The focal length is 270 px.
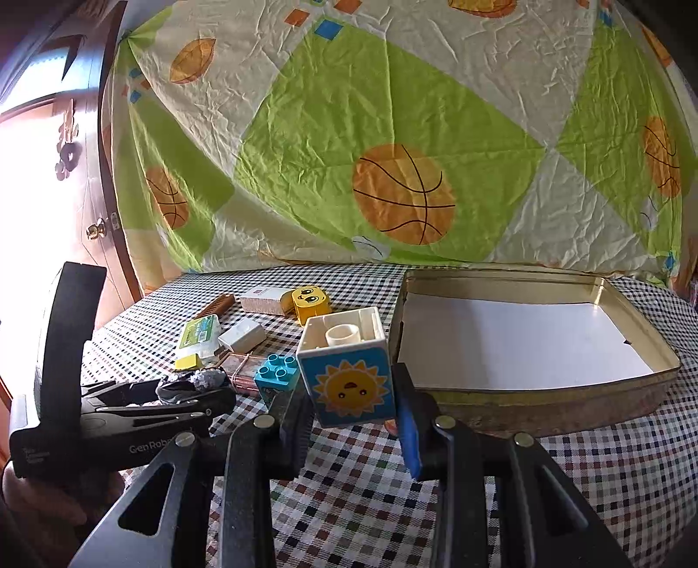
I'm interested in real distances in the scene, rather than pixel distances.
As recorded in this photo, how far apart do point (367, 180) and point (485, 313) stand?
0.838 feet

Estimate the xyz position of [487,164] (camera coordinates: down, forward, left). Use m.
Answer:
(-0.199, 0.321, -0.198)

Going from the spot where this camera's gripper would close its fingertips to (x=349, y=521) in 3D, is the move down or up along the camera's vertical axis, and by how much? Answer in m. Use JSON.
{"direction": "down", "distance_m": 0.095}

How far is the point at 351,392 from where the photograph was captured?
94mm

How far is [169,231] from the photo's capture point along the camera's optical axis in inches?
20.73

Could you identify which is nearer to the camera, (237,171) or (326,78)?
(326,78)

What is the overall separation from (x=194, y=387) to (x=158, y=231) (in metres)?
0.59

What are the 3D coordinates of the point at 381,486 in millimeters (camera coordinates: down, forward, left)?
(119, 142, -19)

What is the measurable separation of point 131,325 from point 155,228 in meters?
0.30

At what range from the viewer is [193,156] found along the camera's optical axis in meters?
0.44

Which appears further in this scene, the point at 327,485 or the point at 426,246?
the point at 426,246

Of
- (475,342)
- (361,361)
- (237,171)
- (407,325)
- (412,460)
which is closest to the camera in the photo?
(412,460)

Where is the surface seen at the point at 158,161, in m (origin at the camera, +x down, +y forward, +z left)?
(-0.323, 0.436, 0.448)

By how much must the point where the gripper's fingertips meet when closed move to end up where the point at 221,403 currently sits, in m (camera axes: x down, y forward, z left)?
(0.037, 0.038, 0.095)

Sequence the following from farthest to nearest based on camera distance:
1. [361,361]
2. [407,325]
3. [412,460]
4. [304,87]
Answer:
[304,87], [407,325], [361,361], [412,460]

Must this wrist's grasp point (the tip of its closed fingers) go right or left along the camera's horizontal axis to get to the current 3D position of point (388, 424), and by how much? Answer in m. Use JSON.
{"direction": "right", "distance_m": 0.025}

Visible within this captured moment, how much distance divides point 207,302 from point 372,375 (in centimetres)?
43.4

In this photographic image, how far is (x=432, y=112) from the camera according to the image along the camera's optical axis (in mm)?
306

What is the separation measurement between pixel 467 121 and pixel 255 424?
1.383ft

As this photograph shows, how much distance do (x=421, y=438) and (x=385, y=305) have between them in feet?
0.95

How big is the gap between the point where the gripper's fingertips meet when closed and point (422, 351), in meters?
0.14

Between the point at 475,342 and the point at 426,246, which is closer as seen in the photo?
the point at 475,342

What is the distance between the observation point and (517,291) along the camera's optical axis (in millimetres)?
295

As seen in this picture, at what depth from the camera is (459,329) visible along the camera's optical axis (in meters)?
0.28

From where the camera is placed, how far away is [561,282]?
0.27 meters

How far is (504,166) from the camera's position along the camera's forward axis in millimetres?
313

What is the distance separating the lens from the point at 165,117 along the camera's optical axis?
0.40 meters
